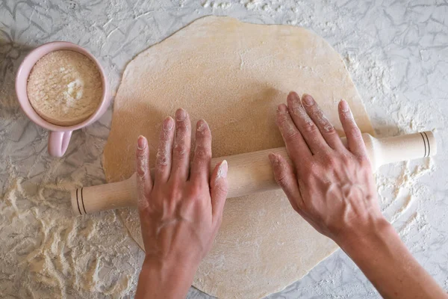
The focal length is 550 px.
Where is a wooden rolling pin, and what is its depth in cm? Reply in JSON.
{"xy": [253, 173], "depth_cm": 62.5}
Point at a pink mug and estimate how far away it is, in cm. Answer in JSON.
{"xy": [56, 130], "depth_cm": 63.9}
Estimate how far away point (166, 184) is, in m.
0.63
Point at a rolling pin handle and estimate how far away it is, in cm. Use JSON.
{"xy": [78, 202], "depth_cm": 63.5}
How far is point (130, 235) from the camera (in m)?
0.69
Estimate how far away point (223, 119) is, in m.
0.68
